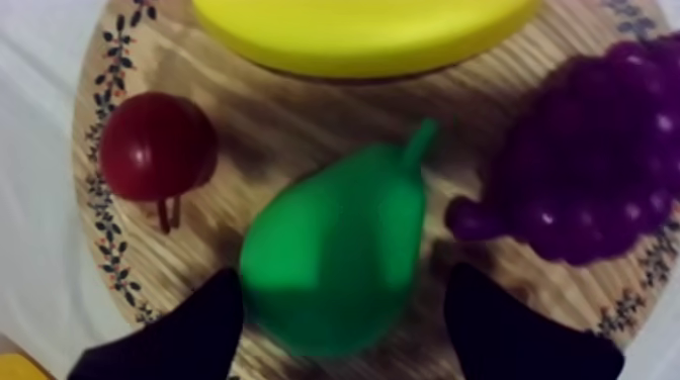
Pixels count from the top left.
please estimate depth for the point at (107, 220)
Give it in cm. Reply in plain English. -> Looking through the camera, the point at (107, 220) is about 19.5 centimeters away.
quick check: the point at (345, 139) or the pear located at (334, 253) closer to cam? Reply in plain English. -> Comparing the point at (345, 139) and the pear located at (334, 253), the smaller distance from the camera belongs to the pear located at (334, 253).
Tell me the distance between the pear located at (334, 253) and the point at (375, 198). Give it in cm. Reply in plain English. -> The distance from the pear located at (334, 253) to the point at (375, 198) is 2.2 centimeters.
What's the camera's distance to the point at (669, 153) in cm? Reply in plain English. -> Relative to the camera, the point at (669, 153) sits at a depth of 9.4 centimeters.
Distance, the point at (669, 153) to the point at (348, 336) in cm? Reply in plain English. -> The point at (348, 336) lies at a distance from the point at (669, 153) of about 12.6 centimeters.
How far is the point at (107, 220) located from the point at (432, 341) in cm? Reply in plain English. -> The 3D distance between the point at (107, 220) and the point at (432, 341) comes to 18.8 centimeters.
